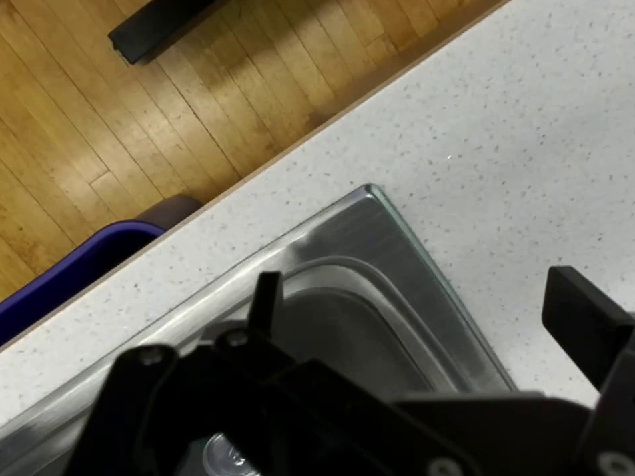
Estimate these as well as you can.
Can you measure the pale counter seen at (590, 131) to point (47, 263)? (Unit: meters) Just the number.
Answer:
1.170
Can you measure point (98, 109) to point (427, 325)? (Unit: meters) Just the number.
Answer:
0.992
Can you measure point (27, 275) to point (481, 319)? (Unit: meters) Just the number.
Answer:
1.135
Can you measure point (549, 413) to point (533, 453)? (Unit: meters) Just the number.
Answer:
0.012
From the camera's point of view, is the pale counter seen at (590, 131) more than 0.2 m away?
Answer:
Yes
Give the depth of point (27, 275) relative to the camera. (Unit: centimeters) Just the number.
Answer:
115.0
